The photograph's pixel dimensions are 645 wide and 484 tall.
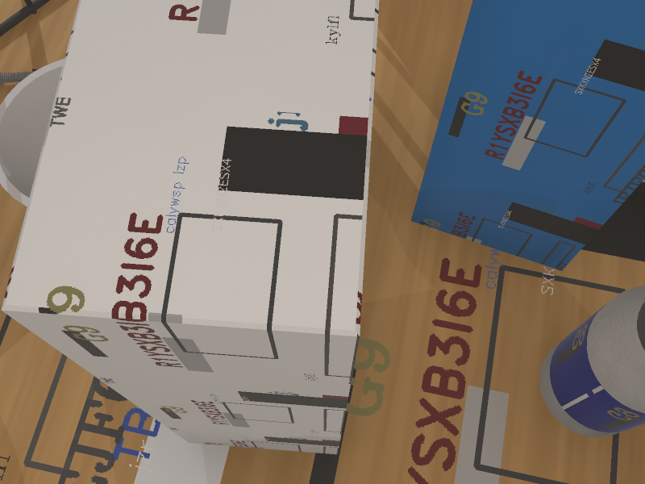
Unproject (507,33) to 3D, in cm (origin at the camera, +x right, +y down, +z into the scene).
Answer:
(5.2, -5.9, 20.5)

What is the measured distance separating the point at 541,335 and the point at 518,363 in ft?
0.054

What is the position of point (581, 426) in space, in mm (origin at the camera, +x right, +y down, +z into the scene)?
(104, 74, 291)

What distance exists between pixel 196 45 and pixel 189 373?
0.235 ft

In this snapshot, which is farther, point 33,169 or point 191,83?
point 33,169

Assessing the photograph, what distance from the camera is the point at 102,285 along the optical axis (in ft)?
0.410

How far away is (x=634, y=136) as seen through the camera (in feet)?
0.740

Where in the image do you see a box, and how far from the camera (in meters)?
(208, 213), 0.130 meters

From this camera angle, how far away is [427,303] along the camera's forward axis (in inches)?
12.71

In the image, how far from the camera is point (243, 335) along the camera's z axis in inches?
5.03

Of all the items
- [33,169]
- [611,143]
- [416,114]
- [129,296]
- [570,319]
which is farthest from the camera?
[416,114]

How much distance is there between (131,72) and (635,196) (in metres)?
0.274

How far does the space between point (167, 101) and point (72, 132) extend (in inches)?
0.74

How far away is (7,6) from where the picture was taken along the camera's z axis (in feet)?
1.263

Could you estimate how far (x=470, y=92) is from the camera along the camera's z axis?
235 mm

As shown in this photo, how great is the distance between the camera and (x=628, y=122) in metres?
0.221

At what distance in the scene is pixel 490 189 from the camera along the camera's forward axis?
285mm
